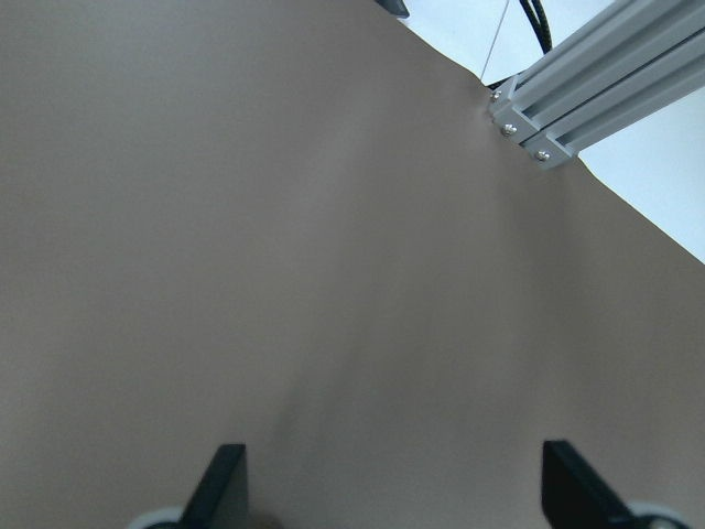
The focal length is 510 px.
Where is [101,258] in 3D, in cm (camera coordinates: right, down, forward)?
(-11.5, -0.2, 22.8)

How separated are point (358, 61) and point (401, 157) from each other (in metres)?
0.07

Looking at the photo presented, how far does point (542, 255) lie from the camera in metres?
0.35

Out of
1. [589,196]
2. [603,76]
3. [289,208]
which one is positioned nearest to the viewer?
[289,208]

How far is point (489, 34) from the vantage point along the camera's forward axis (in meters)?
0.52

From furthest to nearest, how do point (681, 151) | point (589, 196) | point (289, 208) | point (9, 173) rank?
point (681, 151) → point (589, 196) → point (289, 208) → point (9, 173)

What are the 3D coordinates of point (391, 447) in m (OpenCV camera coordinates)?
(0.018, 0.096, 0.265)

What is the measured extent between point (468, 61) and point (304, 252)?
321 mm

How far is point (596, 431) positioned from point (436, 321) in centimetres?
13.8

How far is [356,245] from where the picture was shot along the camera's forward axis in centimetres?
28.9

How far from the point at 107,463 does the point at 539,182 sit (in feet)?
1.05

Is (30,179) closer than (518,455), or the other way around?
(30,179)

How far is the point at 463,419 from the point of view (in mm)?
290

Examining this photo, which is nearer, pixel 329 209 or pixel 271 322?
pixel 271 322

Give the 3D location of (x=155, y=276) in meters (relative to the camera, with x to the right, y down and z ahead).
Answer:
(-0.093, 0.006, 0.236)

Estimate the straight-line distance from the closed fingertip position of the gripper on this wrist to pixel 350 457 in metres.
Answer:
0.10

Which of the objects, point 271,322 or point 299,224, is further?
point 299,224

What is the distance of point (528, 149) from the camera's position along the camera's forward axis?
1.202 feet

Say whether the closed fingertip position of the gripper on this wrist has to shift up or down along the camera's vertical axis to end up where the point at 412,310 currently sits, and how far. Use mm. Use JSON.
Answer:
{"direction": "up", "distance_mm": 32}

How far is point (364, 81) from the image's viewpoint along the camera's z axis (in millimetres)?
325

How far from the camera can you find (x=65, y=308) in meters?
0.22

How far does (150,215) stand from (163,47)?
0.312 ft

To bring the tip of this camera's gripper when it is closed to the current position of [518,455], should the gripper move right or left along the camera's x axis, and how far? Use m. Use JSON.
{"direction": "right", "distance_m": 0.083}

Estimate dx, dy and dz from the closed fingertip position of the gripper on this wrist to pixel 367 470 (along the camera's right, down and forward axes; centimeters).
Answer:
(-0.7, 4.5, 9.5)

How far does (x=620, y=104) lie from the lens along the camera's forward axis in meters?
0.31

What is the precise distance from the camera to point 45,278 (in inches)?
8.51

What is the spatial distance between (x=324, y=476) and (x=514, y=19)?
507 mm
